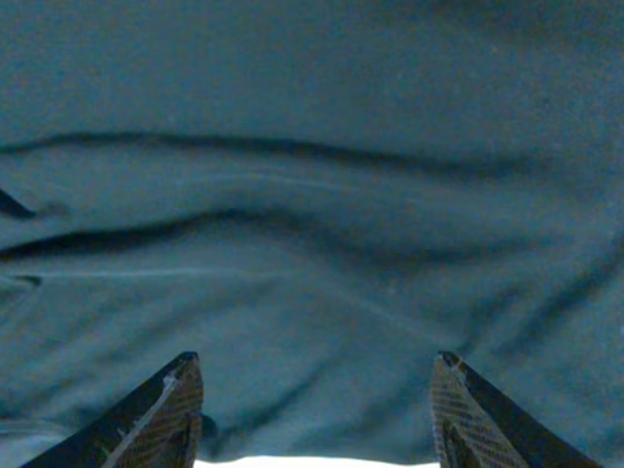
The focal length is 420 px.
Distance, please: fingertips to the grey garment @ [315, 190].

7.1 inches

